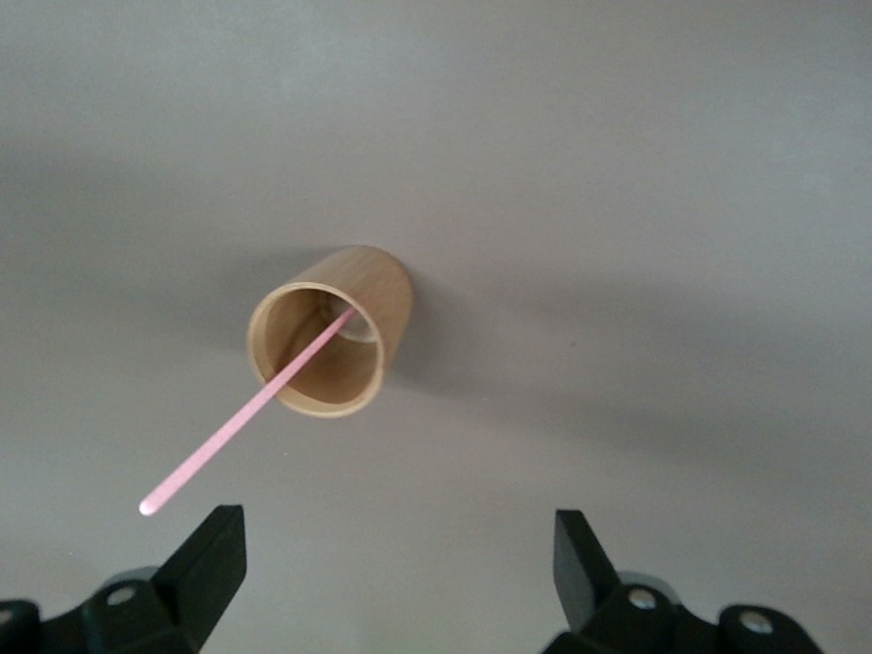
Question: A tool is carried from the tan cup at (361, 275) straight over to the pink chopstick at (220, 439). Does it head left or right in the picture?
Answer: left

Question: With y pointing up, when moving the mouse from the tan cup at (361, 275) to the pink chopstick at (220, 439), is the vertical offset positive or negative?
Answer: negative

Question: To increase the gap between the pink chopstick at (220, 439) and the tan cup at (361, 275) by moving only the pink chopstick at (220, 439), do I sweep it right or left in the image?
Answer: left

Question: If y counts upward from the bottom of the image, does min(y of the pink chopstick at (220, 439), y of the tan cup at (361, 275)) equal the y of the pink chopstick at (220, 439)?
Answer: yes

